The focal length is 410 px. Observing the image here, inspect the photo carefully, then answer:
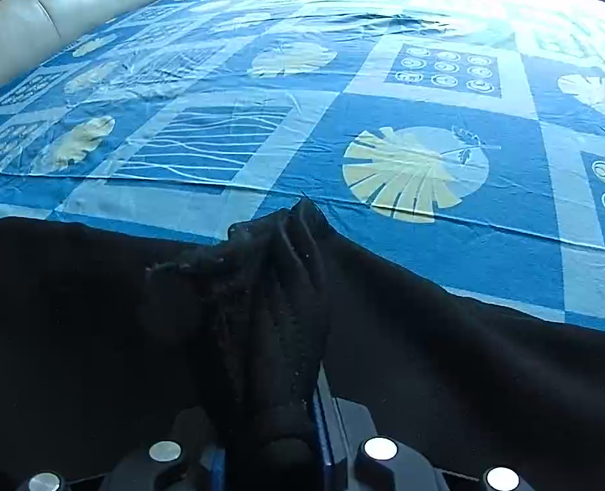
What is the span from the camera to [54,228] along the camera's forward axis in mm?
255

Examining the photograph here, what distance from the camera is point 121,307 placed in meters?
0.21

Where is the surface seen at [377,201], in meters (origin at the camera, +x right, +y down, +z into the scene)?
(0.055, -0.032, 0.292)

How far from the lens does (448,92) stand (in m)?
0.41

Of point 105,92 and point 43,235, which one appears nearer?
point 43,235

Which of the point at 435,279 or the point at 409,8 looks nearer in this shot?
the point at 435,279

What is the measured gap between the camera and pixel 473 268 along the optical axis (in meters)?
0.24

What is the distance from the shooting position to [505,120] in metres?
0.36

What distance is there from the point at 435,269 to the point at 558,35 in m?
0.69

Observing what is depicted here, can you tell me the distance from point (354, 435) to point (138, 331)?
0.15m

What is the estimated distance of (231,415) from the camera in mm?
85

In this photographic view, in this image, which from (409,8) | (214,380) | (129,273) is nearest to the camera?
(214,380)

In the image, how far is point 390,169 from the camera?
0.32 metres

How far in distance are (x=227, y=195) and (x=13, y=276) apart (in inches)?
7.11

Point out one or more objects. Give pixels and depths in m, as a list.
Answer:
- black pants (500, 356): 0.157 m

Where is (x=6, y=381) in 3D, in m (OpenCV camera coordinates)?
(-0.182, 0.082, 0.189)

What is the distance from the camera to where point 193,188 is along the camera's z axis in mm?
333

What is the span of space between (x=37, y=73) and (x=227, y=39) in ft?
1.89
